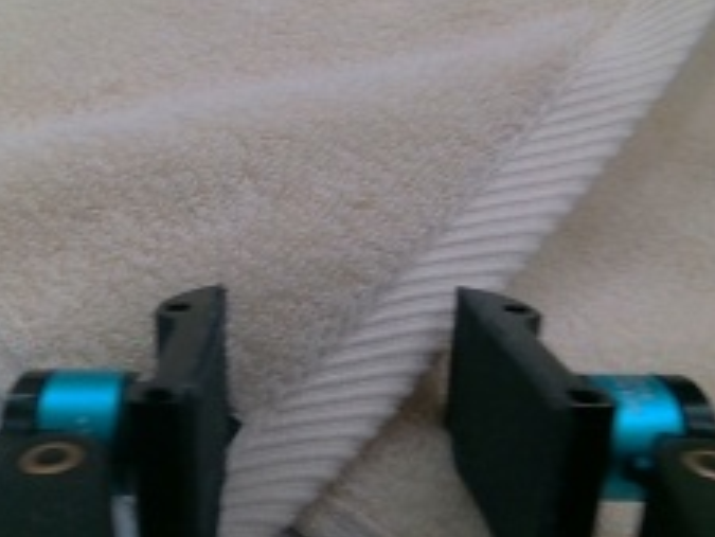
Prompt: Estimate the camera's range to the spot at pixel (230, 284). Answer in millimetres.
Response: ~109 mm

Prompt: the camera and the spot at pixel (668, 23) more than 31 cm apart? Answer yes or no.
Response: no

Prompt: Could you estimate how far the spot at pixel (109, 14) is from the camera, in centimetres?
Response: ~16.9 cm

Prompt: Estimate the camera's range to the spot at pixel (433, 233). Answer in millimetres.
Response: ~118 mm

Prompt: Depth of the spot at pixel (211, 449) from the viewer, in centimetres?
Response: ~7.9 cm

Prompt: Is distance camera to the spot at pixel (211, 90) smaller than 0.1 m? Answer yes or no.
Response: no

